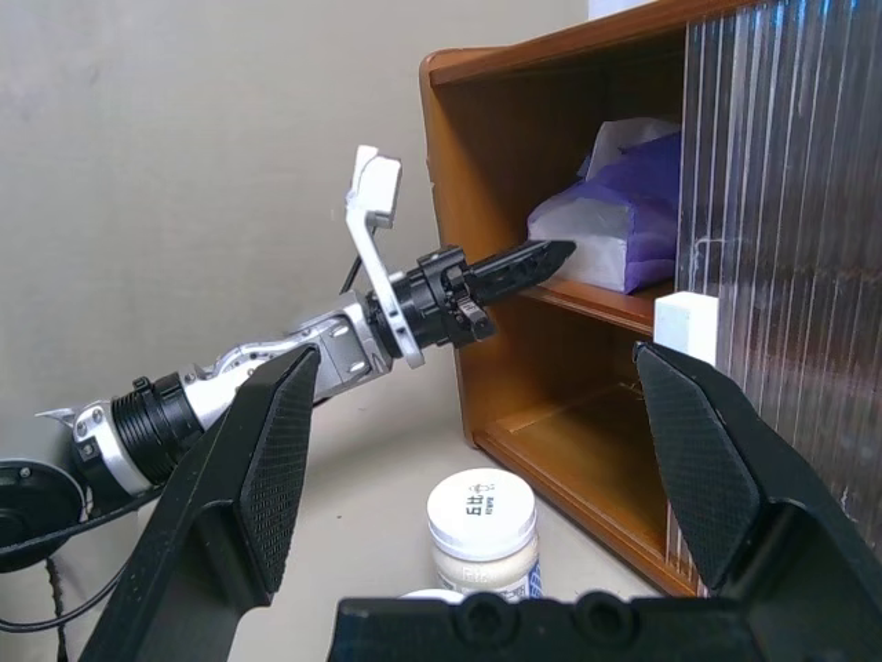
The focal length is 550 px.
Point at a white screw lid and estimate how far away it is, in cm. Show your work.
Pixel: (483, 509)
Edge pixels: (429, 515), (535, 515)
Apparent span = 535 − 429 = 106 px
Physical span ≈ 5.0 cm
Depth = focal length × physical span ÷ apparent span = 550 × 5.0 ÷ 106 = 25.9 cm
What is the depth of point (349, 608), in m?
0.061
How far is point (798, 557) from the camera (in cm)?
6.7
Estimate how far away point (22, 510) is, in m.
0.267
